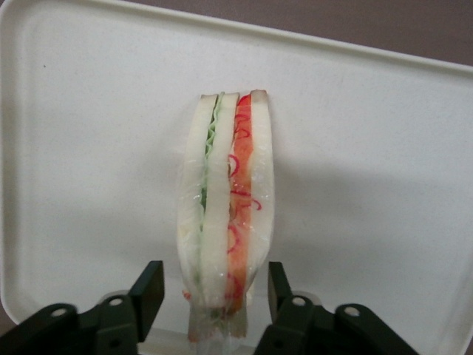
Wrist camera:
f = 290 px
To center the sandwich on the tool axis, the gripper moves 0.5 cm to the right and 3.7 cm up.
The range from the camera to the sandwich is 15.0 cm.
